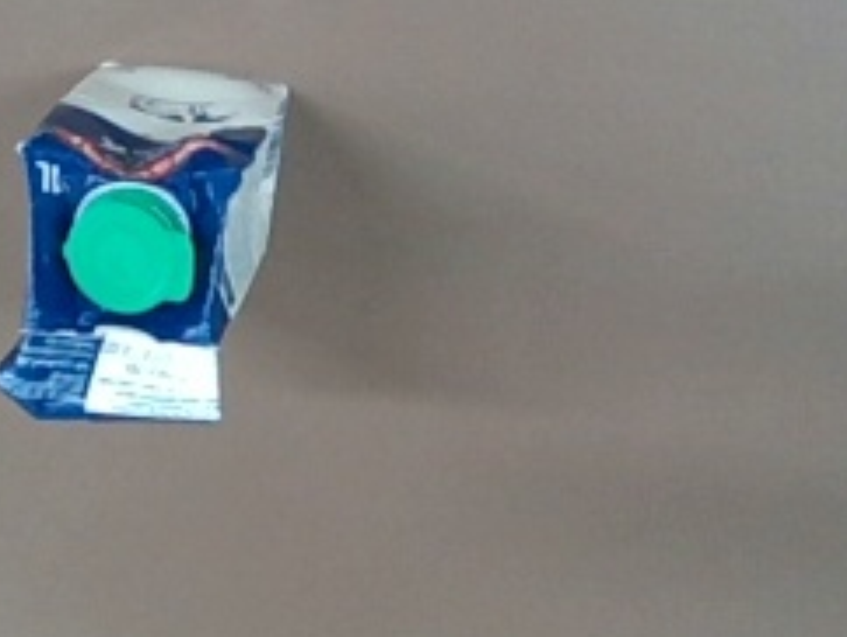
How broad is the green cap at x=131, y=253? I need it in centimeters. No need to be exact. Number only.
3
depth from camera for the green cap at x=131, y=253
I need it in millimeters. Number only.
353
